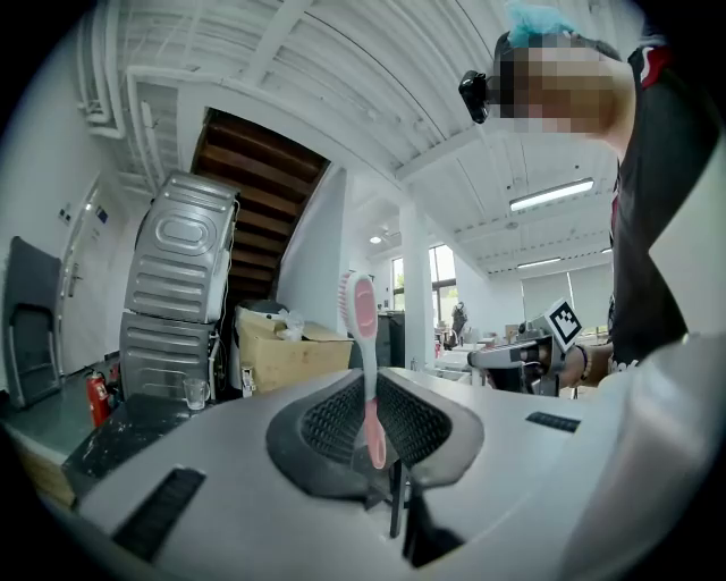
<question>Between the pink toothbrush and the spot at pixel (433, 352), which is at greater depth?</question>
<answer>The spot at pixel (433, 352).</answer>
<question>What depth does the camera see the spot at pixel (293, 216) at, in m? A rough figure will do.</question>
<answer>1.8 m.</answer>
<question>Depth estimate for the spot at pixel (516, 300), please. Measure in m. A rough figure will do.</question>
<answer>4.4 m.</answer>
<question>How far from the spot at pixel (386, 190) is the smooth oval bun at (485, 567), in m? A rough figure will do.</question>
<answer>No smooth oval bun in view.</answer>
